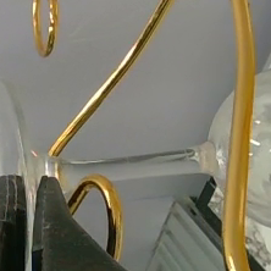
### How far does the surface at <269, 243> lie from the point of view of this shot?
527 mm

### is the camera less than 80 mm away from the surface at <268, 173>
no

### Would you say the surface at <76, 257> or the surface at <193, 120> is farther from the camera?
the surface at <193, 120>

